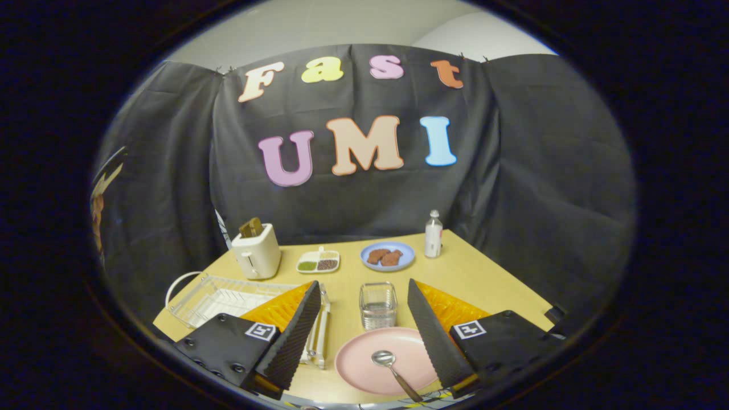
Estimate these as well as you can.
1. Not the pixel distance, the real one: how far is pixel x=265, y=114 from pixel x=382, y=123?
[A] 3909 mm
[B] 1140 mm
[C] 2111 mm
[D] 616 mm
[D] 616 mm
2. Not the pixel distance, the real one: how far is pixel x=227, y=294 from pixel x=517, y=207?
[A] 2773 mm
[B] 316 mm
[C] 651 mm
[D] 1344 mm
[D] 1344 mm
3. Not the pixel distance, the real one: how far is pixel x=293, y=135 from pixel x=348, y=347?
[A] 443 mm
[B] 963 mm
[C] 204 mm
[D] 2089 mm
[B] 963 mm
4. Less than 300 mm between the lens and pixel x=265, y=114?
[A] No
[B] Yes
[A] No
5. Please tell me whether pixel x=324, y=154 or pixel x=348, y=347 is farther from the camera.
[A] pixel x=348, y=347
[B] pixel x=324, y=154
[B] pixel x=324, y=154
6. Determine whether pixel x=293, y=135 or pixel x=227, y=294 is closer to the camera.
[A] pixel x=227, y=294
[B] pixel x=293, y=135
[A] pixel x=227, y=294
